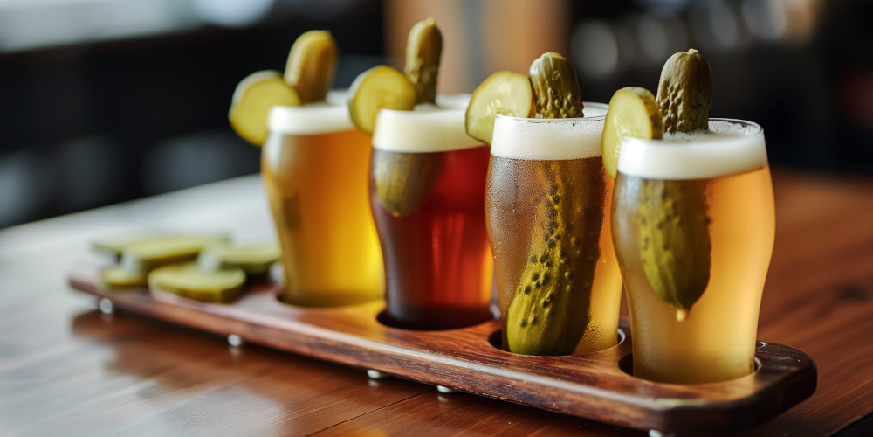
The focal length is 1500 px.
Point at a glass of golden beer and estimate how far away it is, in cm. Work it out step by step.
Pixel: (696, 250)
Endpoints: (690, 381), (711, 119)
Span in the image = √((711 − 690)² + (381 − 119)²) = 263 px
Physical span ≈ 10.1 cm
Depth = focal length × physical span / span in the image = 1500 × 10.1 / 263 = 57.6 cm
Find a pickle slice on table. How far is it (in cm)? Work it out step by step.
Pixel: (160, 253)
Endpoints: (120, 263), (213, 241)
Span in the image = √((213 − 120)² + (263 − 241)²) = 96 px
Physical span ≈ 5.2 cm
Depth = focal length × physical span / span in the image = 1500 × 5.2 / 96 = 81.2 cm
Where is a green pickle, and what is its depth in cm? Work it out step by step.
Pixel: (560, 236)
Endpoints: (550, 354), (566, 60)
Span in the image = √((566 − 550)² + (354 − 60)²) = 294 px
Physical span ≈ 12.3 cm
Depth = focal length × physical span / span in the image = 1500 × 12.3 / 294 = 62.8 cm
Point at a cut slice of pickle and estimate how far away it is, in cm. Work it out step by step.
Pixel: (133, 239)
Endpoints: (91, 245), (227, 236)
Span in the image = √((227 − 91)² + (245 − 236)²) = 136 px
Physical span ≈ 7.9 cm
Depth = focal length × physical span / span in the image = 1500 × 7.9 / 136 = 87.1 cm
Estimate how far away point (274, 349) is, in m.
0.72
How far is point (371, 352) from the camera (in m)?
0.66
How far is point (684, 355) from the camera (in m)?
0.59
